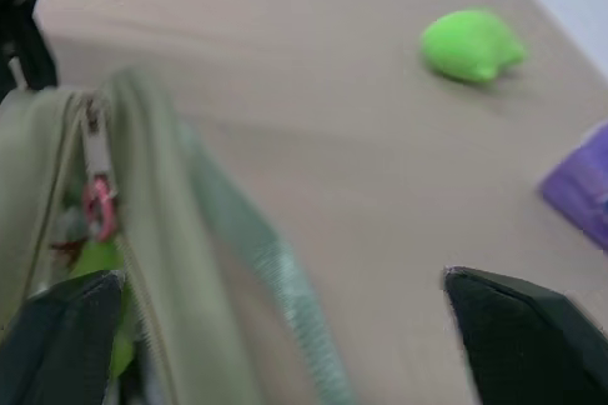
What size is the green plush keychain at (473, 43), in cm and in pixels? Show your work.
Real size ≈ 8.9 cm
Endpoints: (433, 69), (505, 24)
Apparent size = √((505 − 433)² + (69 − 24)²) = 85 px
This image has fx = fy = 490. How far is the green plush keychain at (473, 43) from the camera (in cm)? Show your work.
Distance = focal length × real size / apparent size = 490 × 8.9 / 85 = 51.3 cm
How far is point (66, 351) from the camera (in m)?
0.073
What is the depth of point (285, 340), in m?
0.307
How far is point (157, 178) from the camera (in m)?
0.166
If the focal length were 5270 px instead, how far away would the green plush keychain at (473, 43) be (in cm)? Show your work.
Distance = focal length × real size / apparent size = 5270 × 8.9 / 85 = 551.8 cm
